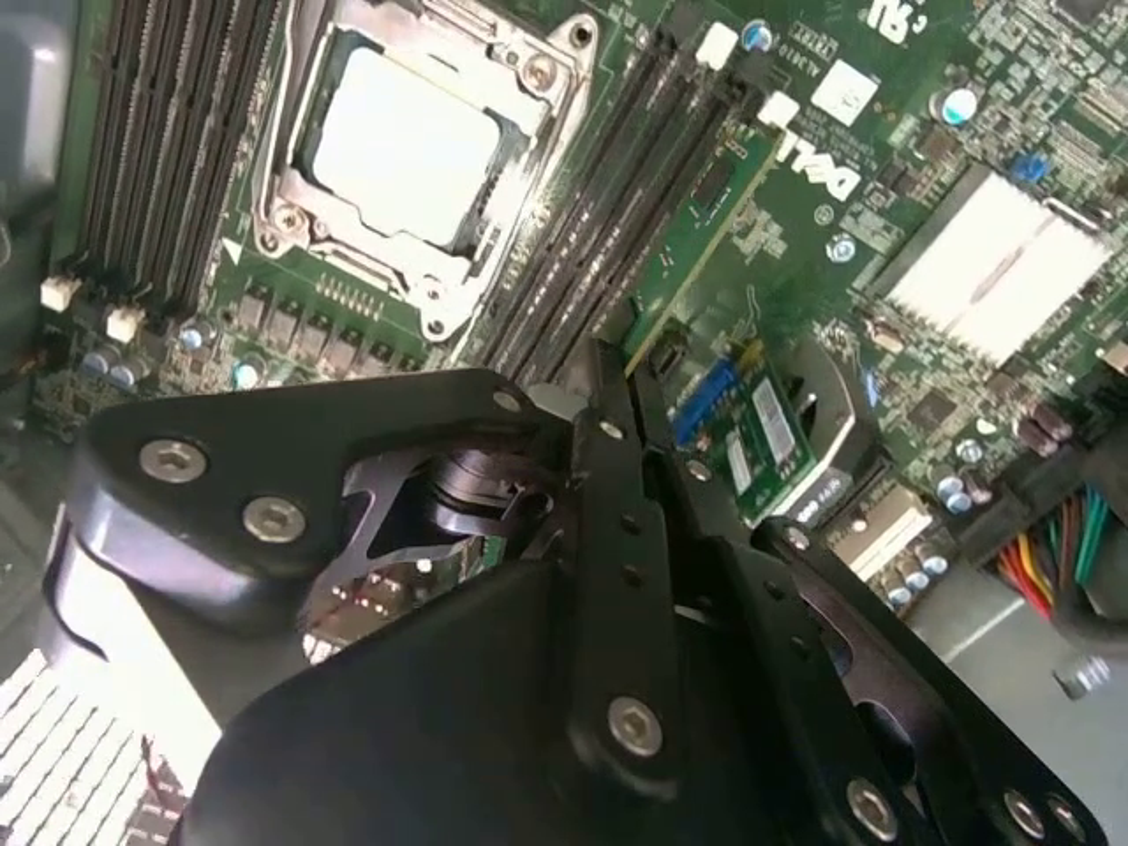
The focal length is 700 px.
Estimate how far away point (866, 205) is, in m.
0.195
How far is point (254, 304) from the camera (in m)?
0.216
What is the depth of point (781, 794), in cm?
7.0
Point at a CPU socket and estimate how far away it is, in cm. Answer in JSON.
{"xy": [425, 122], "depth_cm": 18.4}
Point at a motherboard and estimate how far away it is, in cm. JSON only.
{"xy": [832, 212], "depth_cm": 19.7}
